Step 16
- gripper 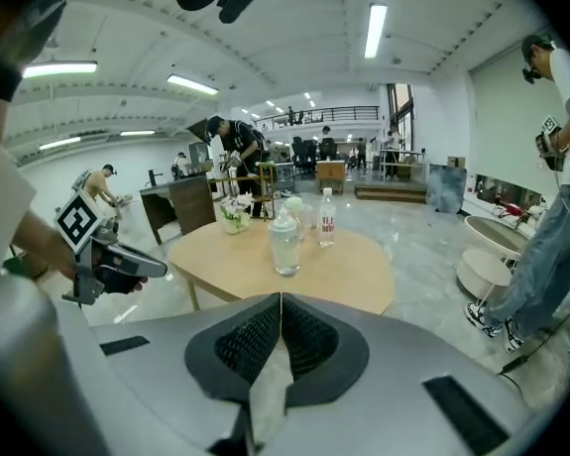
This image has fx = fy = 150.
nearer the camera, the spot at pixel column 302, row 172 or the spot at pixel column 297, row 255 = spot at pixel column 297, row 255
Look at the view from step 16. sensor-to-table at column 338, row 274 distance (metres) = 0.43
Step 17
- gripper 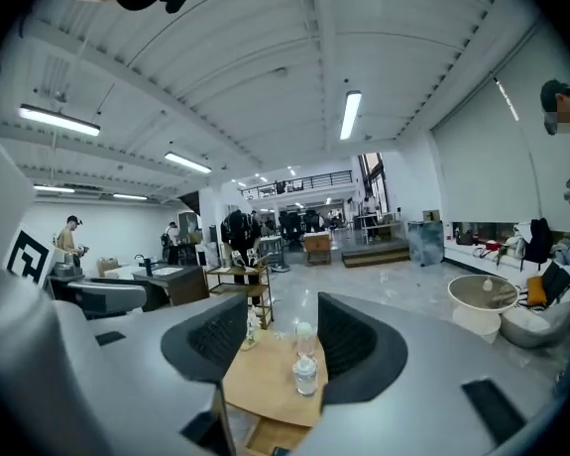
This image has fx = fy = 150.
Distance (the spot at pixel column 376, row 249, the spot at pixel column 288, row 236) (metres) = 2.37
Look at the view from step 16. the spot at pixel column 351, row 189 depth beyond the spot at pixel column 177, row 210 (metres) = 2.09
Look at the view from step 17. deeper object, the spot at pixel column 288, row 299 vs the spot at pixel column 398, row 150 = spot at pixel column 398, row 150
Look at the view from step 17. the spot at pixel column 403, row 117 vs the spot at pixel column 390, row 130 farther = spot at pixel column 390, row 130
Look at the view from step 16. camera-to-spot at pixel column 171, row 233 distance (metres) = 1.95
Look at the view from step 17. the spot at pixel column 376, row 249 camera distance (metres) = 3.06
